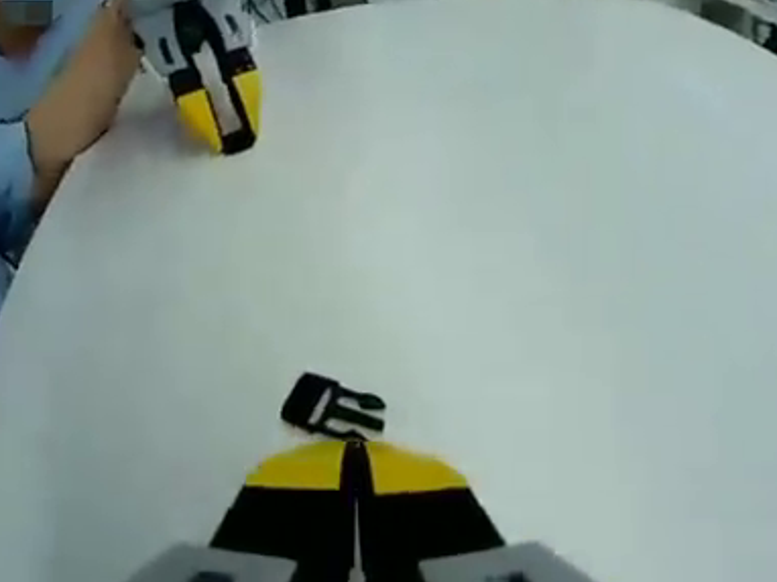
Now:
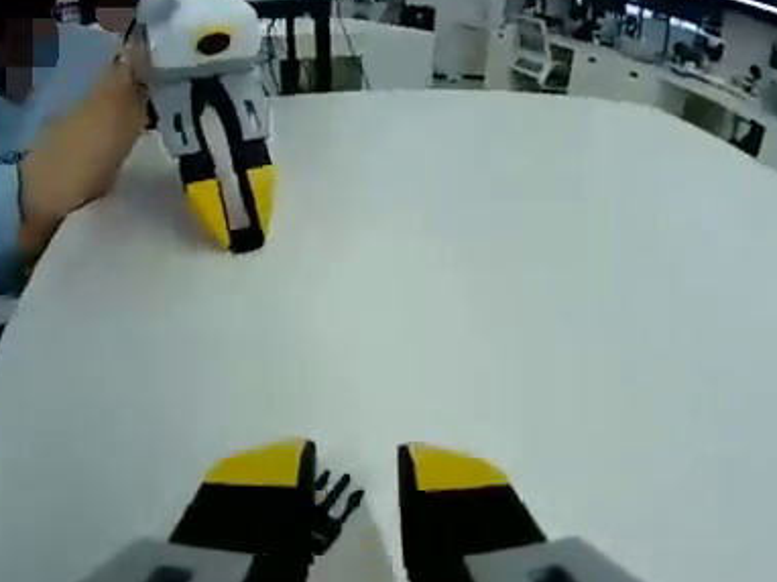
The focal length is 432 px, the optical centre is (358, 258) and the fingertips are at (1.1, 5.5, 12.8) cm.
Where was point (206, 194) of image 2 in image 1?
[196, 103]
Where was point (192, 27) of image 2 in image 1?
out of view
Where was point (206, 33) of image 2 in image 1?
out of view
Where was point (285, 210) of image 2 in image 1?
[277, 113]
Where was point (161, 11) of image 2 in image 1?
out of view
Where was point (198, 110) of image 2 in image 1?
[182, 32]
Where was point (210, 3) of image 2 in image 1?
out of view
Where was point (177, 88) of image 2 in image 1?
[160, 15]
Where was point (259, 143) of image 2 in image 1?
[242, 51]
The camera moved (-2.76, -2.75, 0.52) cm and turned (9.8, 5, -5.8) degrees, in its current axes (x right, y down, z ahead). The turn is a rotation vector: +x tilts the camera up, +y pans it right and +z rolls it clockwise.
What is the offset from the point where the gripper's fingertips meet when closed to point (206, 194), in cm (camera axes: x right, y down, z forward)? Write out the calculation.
Match in image 1: (196, 103)
Lens distortion: too large to triangulate
Depth ≈ 26.1 cm
Right of the camera ≈ -9.7 cm
Down from the camera ≈ -4.1 cm
Offset = (right, down, depth) - fingertips = (-9.7, -4.1, 26.1) - (1.1, 5.5, 12.8) = (-10.8, -9.6, 13.3) cm
Between the fingers? no
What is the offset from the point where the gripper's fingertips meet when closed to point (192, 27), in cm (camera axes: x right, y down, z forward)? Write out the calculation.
Match in image 1: out of view, so can't triangulate
Depth ≈ 21.8 cm
Right of the camera ≈ -10.0 cm
Down from the camera ≈ -13.9 cm
Offset = (right, down, depth) - fingertips = (-10.0, -13.9, 21.8) - (1.1, 5.5, 12.8) = (-11.1, -19.4, 9.0) cm
Between the fingers? no
